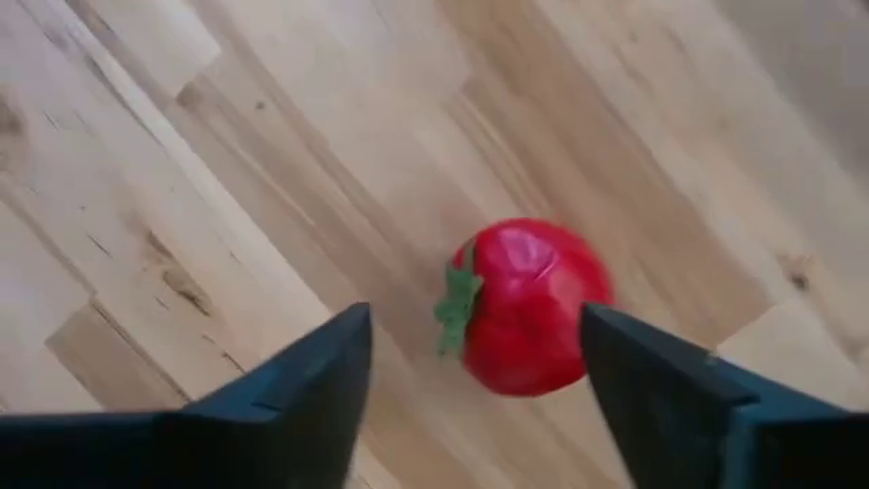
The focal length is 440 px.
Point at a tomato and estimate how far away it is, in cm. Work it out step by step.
Position in the image: (528, 309)
Edges: (489, 389), (552, 224)
Apparent span = √((552 − 489)² + (389 − 224)²) = 177 px
Real span ≈ 6.4 cm
Depth = focal length × real span / apparent span = 440 × 6.4 / 177 = 15.9 cm
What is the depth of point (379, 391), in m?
0.221
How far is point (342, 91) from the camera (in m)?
0.205
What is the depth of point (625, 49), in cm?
19.3
